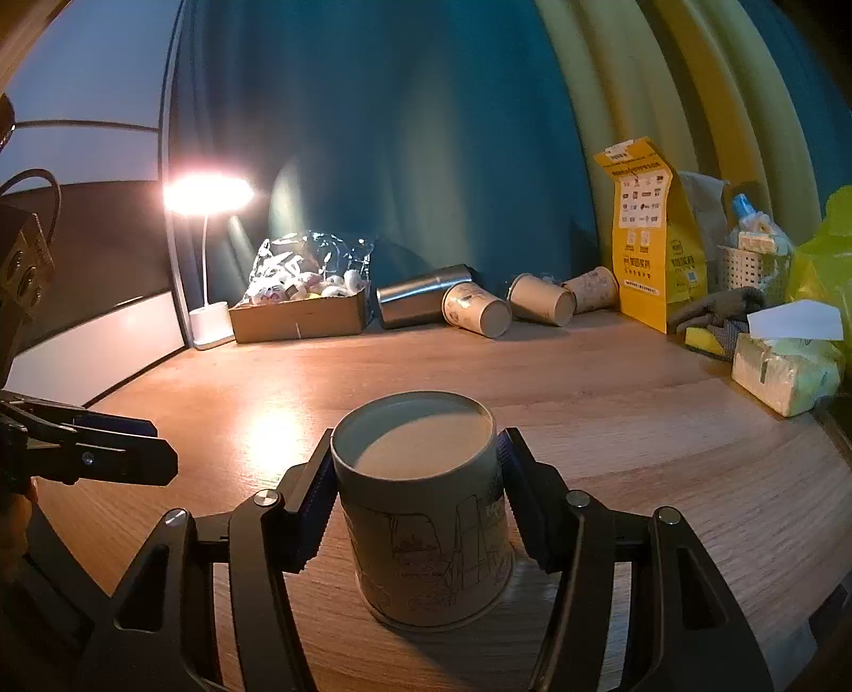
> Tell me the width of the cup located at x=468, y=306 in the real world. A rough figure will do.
About 59 mm.
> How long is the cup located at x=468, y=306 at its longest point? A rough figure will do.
About 102 mm.
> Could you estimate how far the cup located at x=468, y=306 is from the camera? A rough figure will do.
About 437 mm.
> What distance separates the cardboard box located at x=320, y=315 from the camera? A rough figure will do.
About 518 mm.
